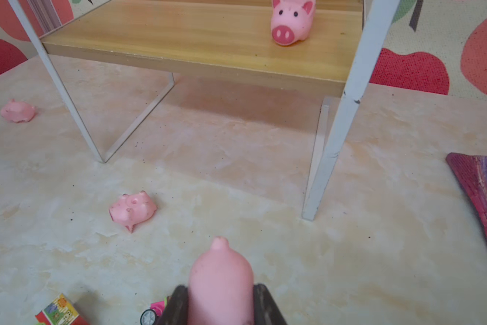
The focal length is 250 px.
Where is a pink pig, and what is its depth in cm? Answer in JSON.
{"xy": [293, 9], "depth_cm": 17.9}
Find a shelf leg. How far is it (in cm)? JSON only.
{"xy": [337, 134], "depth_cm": 17.9}
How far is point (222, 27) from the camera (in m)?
0.229
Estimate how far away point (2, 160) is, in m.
0.374
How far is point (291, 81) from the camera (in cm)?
16.9
